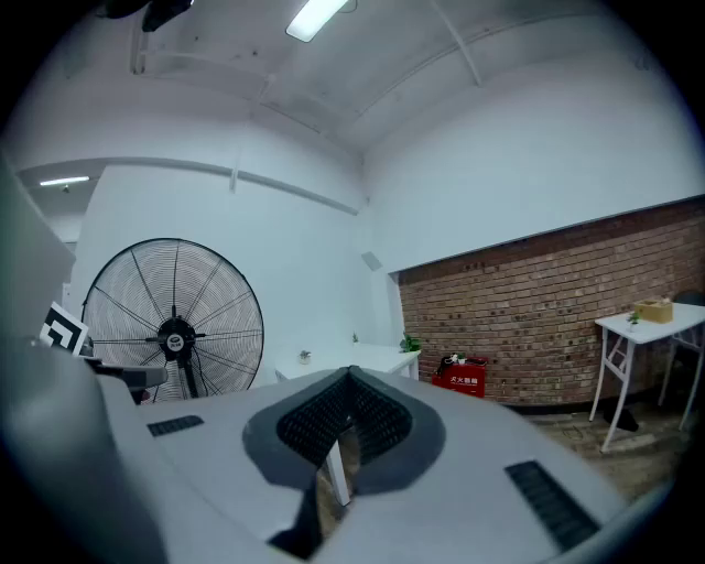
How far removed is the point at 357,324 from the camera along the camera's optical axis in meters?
1.504

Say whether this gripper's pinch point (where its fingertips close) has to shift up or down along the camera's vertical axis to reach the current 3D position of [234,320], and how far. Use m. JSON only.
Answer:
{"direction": "down", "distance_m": 0.095}

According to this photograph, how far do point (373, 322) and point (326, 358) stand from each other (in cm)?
69.6

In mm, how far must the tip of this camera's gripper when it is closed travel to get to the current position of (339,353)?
1211

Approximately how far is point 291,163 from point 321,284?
3.542ft

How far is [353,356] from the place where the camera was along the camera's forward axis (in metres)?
1.119

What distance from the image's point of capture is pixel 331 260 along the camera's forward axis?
1.420 m

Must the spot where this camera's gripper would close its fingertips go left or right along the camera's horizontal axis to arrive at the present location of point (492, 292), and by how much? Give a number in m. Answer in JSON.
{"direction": "right", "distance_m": 1.132}

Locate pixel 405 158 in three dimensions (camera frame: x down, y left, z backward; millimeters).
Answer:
(-1355, -563, -1457)

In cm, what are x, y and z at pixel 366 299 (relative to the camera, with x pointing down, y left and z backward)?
(12.5, -13.6, -163.8)

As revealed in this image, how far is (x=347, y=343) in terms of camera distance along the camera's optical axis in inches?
54.59

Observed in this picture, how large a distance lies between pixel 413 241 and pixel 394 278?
45.6 cm

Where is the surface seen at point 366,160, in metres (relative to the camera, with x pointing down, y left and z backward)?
(-1.638, -0.179, -1.855)

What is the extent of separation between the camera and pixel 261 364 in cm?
90.3

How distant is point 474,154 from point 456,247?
838mm

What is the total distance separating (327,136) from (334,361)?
230.1 cm

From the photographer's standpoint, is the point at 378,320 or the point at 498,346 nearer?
the point at 498,346

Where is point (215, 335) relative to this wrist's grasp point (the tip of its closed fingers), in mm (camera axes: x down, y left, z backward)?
(156, 578, -473)

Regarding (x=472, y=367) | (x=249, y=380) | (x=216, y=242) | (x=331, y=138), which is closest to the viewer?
(x=249, y=380)

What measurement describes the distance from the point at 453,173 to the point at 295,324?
69.46 inches

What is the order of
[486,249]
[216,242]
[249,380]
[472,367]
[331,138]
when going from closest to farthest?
[249,380] < [216,242] < [472,367] < [486,249] < [331,138]

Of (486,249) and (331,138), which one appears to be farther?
(331,138)

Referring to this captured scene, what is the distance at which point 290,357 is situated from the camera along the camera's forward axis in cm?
104.0

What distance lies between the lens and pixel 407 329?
1.685m

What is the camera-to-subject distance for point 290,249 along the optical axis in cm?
117.5

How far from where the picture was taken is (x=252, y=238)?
3.252 ft

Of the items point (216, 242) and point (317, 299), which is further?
point (317, 299)
